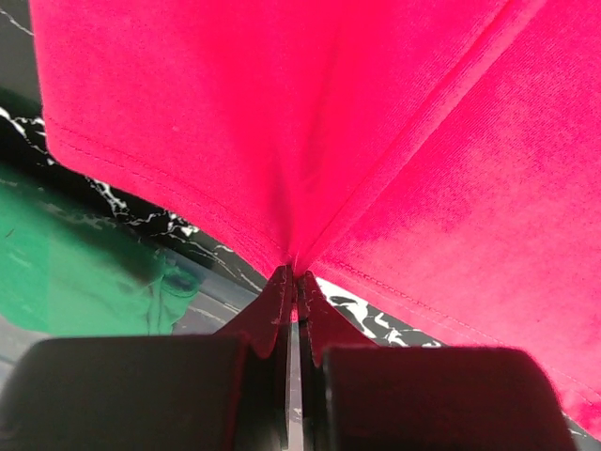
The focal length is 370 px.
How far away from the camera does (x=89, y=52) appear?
0.394ft

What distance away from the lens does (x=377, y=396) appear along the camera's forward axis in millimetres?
31

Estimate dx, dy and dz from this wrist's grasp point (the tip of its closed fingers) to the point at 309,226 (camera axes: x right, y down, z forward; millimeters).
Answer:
(5, -20, 1)

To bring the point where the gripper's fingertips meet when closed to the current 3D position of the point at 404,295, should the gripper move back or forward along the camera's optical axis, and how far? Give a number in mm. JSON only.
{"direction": "forward", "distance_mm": 21}

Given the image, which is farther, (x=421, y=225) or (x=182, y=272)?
(x=182, y=272)

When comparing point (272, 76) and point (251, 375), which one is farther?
point (272, 76)

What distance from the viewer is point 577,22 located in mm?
84

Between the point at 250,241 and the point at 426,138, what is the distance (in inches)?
3.47

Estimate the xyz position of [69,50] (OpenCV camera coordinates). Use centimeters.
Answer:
(-7.8, -6.0, 12.1)

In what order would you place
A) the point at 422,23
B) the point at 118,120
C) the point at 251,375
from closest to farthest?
the point at 251,375 → the point at 422,23 → the point at 118,120

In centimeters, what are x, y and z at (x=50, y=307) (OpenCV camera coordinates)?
(-17.9, 5.6, 25.8)

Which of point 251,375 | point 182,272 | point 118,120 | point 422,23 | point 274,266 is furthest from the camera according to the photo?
point 182,272

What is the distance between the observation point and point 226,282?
0.21m

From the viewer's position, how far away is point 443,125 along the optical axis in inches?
4.33

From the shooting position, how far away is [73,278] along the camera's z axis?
0.21 m

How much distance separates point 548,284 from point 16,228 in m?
0.23

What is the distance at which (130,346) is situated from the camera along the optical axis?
0.03 meters

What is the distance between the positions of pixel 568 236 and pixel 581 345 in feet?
0.23

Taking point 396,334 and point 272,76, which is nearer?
point 272,76

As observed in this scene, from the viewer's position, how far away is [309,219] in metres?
0.15

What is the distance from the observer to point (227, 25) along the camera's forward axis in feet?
0.34

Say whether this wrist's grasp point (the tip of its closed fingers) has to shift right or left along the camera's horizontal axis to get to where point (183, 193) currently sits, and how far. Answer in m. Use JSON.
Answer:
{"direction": "left", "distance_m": 0.048}

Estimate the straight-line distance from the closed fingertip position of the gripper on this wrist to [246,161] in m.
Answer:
0.05

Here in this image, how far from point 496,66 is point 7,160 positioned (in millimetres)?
226

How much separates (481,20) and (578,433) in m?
0.24

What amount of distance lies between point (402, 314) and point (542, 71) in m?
0.12

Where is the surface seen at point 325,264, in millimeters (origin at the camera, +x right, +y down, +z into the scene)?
(11, 16, 169)
